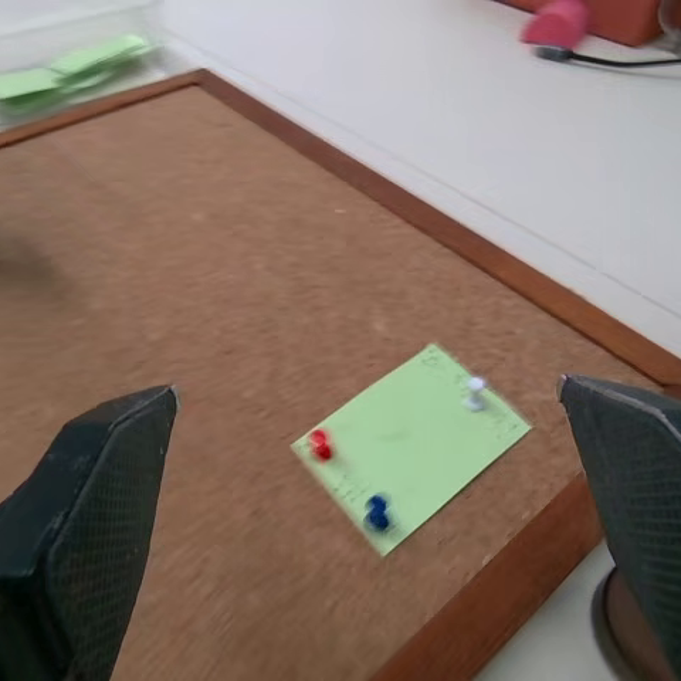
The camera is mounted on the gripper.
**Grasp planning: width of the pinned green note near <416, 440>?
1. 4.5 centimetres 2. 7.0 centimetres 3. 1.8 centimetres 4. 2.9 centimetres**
2. 7.0 centimetres

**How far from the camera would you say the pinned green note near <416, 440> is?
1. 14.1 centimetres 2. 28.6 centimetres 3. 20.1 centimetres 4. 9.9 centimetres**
3. 20.1 centimetres

